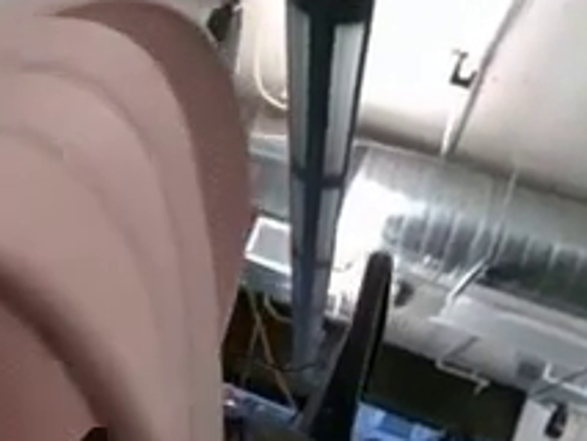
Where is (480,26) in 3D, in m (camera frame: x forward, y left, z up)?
(3.669, -0.684, 0.732)

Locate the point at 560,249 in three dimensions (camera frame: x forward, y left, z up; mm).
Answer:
(4416, -1193, -144)

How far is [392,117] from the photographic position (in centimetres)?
442.2

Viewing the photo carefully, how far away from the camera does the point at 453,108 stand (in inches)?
165.74

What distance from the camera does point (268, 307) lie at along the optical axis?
5.39 meters

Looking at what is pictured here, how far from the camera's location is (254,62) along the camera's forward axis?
13.702ft

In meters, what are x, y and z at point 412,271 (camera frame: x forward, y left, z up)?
(4.893, -0.593, -0.275)

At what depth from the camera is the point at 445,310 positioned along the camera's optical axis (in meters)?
5.40

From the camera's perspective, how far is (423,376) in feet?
19.19

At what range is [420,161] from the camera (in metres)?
4.51

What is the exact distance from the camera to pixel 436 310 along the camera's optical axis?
5.43 metres

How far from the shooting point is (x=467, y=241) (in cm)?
453.8
